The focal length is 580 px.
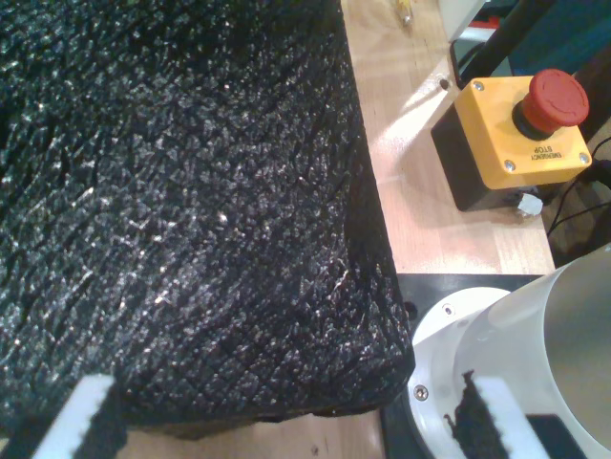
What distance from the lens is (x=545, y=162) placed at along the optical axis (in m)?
0.358

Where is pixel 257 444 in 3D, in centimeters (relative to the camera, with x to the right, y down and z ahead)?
(-2.6, 11.0, 30.7)

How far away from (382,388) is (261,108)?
0.141m

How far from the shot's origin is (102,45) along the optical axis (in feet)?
0.890

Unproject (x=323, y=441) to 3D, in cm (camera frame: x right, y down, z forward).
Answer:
(0.9, 11.2, 31.7)

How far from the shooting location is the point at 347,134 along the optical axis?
11.57 inches

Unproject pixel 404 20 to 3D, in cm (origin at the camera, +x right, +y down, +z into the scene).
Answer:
(7.5, -16.4, 45.1)

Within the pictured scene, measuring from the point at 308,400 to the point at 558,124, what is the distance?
22.4 centimetres

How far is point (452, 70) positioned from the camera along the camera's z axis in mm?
444

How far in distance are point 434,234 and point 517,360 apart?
0.453 feet

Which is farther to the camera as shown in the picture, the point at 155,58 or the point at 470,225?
the point at 470,225

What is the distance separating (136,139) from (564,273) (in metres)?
0.194

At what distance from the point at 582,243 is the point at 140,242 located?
1.344m

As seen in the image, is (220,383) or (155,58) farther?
(155,58)

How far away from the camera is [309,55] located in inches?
12.18

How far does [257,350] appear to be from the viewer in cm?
22.6

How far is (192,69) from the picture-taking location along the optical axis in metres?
0.281

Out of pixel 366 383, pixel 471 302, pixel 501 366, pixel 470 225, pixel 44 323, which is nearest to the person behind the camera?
pixel 44 323

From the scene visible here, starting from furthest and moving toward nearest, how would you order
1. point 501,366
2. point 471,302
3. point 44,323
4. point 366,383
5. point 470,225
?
point 470,225
point 471,302
point 501,366
point 366,383
point 44,323

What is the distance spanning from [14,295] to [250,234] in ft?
0.299

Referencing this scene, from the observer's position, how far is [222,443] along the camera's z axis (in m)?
0.303

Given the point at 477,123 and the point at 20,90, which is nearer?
the point at 20,90

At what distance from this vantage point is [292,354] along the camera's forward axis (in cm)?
23.0
